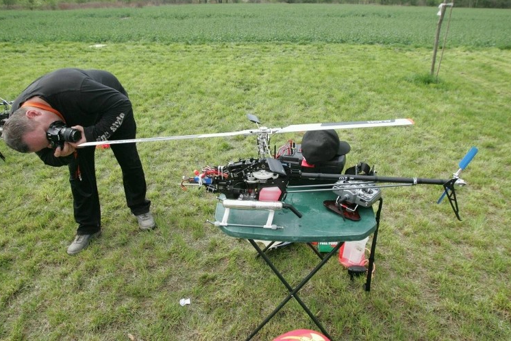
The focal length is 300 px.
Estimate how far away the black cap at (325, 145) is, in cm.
235.2
